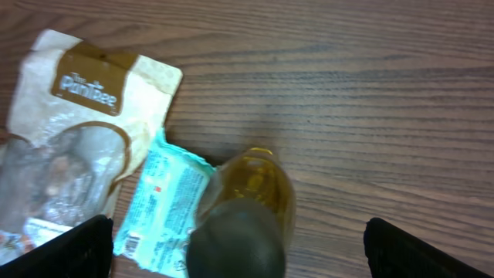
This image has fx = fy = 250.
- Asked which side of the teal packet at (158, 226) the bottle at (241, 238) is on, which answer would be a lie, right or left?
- left
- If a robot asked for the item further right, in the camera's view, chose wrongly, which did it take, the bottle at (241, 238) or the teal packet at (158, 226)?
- the teal packet
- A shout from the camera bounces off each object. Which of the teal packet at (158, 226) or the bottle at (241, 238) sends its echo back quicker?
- the bottle
